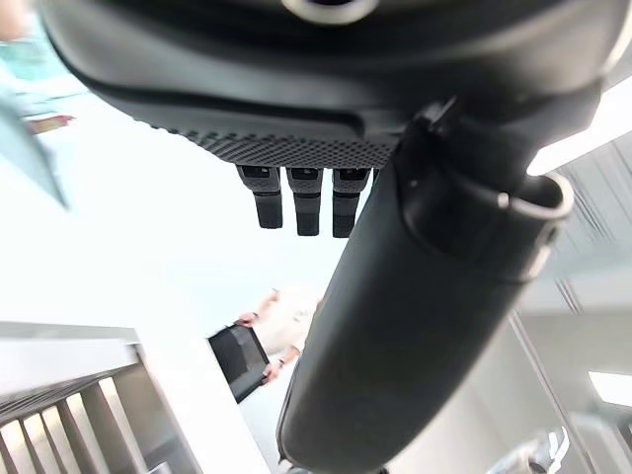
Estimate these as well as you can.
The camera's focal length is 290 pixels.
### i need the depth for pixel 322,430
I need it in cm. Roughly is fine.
about 8 centimetres

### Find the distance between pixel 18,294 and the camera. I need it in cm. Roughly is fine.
about 22 centimetres

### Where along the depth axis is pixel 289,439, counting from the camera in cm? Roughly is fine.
about 9 centimetres

